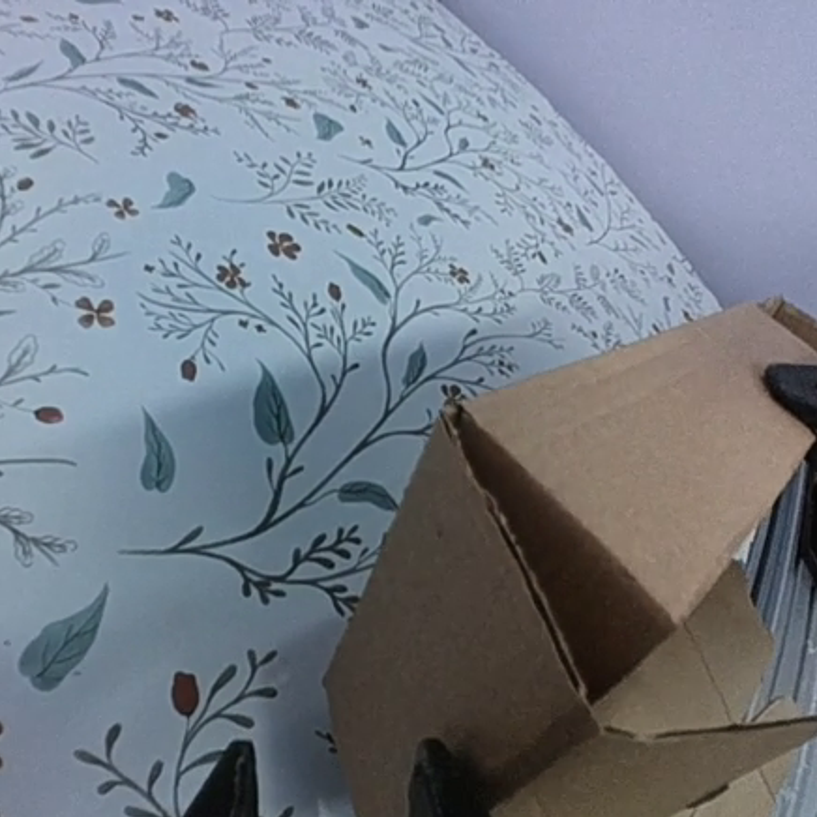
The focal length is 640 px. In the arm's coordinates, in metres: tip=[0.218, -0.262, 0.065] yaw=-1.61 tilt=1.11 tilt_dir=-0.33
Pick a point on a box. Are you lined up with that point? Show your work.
Box: at (555, 623)
Where the gripper would land if lowered vertically: (203, 784)
Error right in the picture ≈ 0.013 m
Error up in the picture ≈ 0.018 m
Picture right, in the arm's axes = (cos(yaw), sin(yaw)) = (cos(-1.61), sin(-1.61)) = (-0.039, -0.999)
Picture up, in the arm's axes = (-sin(yaw), cos(yaw)) = (0.999, -0.039)
Move = error right × picture right + error up × picture up = 0.013 × (-0.039, -0.999) + 0.018 × (0.999, -0.039) = (0.017, -0.014) m
Target = tip + move = (0.218, -0.262) + (0.017, -0.014) = (0.235, -0.276) m
Length of the move = √(0.017² + (-0.014)²) = 0.022 m
Lined up (within 0.02 m)? 0.022 ≥ 0.02, so no
